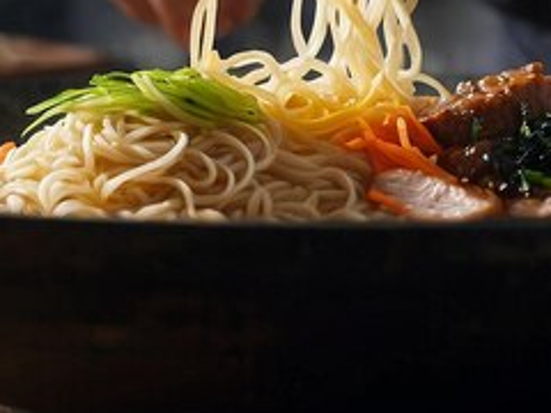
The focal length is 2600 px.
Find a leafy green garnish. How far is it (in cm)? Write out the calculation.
Position in the image: (154, 99)
Edge pixels: (28, 108), (255, 99)
Size in pixels = √((255 − 28)² + (108 − 99)²) = 227 px
True size ≈ 7.5 cm
Depth = focal length × true size / size in pixels = 2600 × 7.5 / 227 = 85.9 cm
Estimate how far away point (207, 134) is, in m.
0.856
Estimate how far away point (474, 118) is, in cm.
86.7
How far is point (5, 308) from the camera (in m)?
0.681
